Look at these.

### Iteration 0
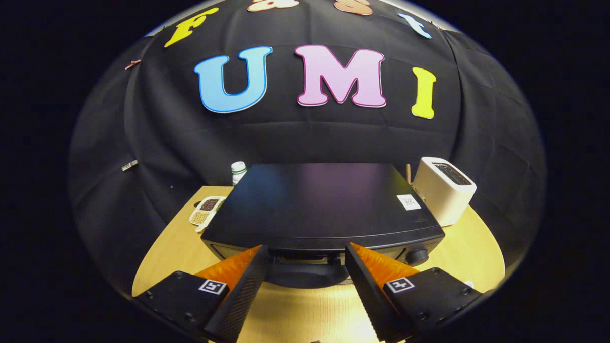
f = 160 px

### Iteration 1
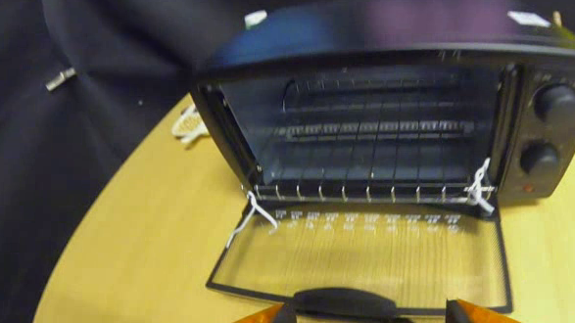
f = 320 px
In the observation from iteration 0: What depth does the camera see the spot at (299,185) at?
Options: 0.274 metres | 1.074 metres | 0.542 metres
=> 0.274 metres
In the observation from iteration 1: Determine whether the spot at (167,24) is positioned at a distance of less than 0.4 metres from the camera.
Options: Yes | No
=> No
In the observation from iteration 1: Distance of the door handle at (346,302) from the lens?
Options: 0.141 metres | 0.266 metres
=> 0.266 metres
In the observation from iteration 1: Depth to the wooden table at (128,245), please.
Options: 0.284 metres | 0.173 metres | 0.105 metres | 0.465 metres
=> 0.465 metres
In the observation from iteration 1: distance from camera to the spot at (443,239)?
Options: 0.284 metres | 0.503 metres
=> 0.284 metres
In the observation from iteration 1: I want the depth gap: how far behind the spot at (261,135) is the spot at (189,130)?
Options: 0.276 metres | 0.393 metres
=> 0.276 metres
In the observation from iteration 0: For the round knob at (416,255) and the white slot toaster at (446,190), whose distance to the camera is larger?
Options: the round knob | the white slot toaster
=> the white slot toaster
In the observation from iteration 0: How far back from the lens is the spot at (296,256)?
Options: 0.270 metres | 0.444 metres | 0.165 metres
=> 0.165 metres
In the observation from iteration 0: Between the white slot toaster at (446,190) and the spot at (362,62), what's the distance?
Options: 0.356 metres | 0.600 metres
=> 0.600 metres
